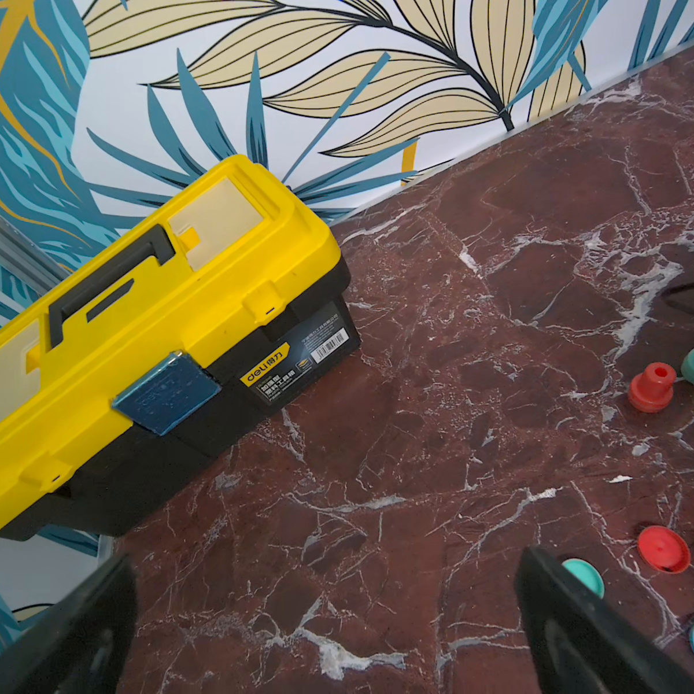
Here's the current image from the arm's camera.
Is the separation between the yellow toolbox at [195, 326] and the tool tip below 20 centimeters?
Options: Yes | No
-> No
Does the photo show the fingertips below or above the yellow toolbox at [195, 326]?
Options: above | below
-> below
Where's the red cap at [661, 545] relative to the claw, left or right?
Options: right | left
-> right
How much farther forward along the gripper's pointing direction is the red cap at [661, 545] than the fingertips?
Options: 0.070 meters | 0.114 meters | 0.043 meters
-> 0.114 meters
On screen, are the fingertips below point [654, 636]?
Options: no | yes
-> no
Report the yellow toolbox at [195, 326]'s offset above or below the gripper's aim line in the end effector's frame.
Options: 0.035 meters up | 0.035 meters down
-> 0.035 meters down
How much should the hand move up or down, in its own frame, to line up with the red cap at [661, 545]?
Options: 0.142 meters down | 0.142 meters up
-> 0.142 meters down
